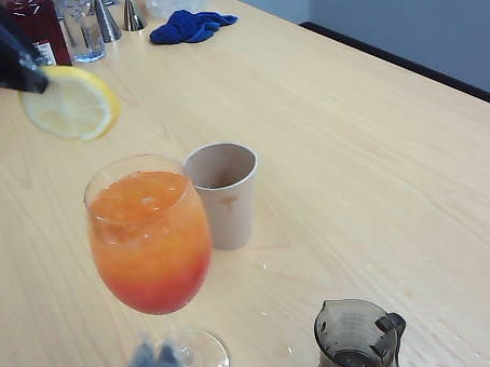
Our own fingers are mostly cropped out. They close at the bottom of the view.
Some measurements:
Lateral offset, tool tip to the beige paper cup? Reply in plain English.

For the beige paper cup: 1.9 cm to the right.

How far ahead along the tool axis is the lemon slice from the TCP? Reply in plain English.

About 17.4 cm along the axis.

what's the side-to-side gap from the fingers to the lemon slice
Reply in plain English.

6.1 cm to the left.

